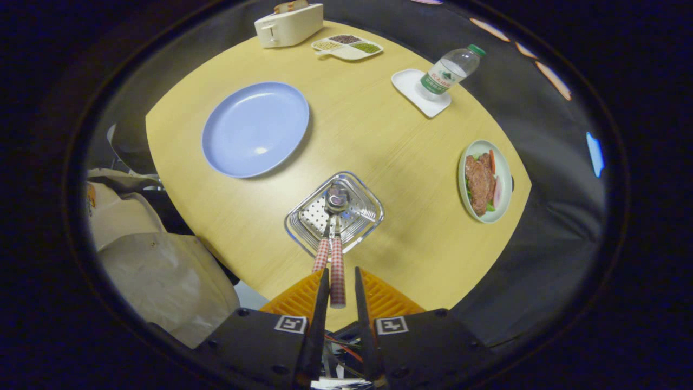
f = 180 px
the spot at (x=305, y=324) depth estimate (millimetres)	62
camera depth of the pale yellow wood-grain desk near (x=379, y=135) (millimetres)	302
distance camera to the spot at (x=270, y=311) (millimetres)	76
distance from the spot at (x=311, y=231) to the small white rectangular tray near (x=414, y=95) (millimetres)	384
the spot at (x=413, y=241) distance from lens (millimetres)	313
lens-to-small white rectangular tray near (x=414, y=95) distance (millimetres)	304
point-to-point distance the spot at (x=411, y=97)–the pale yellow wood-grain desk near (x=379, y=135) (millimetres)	142
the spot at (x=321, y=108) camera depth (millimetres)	288
